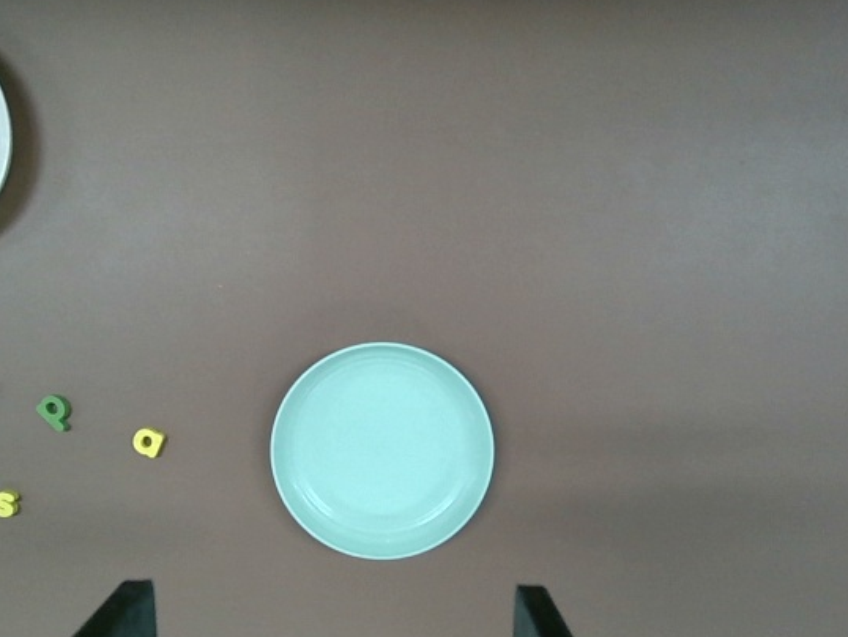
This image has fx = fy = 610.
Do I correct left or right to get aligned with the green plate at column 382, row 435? I'm going with right.
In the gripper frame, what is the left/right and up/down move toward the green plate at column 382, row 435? Shift 1.6 cm right and 4.1 cm down.
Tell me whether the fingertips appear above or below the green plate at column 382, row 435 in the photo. In the photo, the fingertips are below the green plate at column 382, row 435.
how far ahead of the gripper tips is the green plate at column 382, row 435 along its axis About 39.5 cm.
